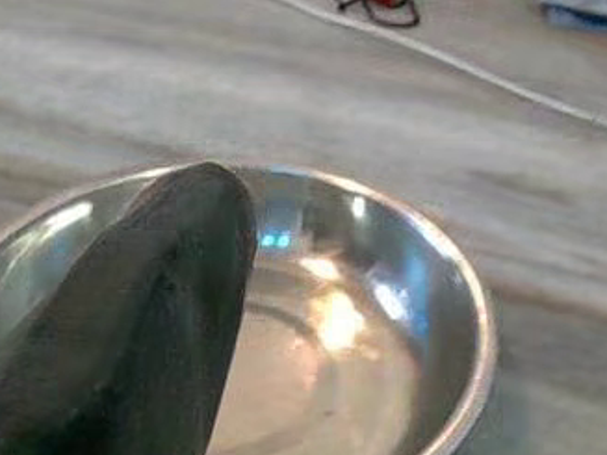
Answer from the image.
The estimated depth of the spot at pixel column 570, row 15 from the camera is 0.475 meters.
The spot at pixel column 570, row 15 and the spot at pixel column 270, row 372 are 0.366 meters apart.
Relative to the camera, the spot at pixel column 214, row 26 sits at a depth of 0.424 meters.
From the viewpoint of this photo, the spot at pixel column 392, row 65 is 0.397 meters away.
Between the spot at pixel column 270, row 372 and the spot at pixel column 600, row 91, the lens is nearest to the spot at pixel column 270, row 372.
The 3D distance between the spot at pixel column 394, row 229 and the spot at pixel column 600, row 91 comes to 0.217 meters.
Looking through the camera, the spot at pixel column 394, row 229 is about 0.232 meters away.
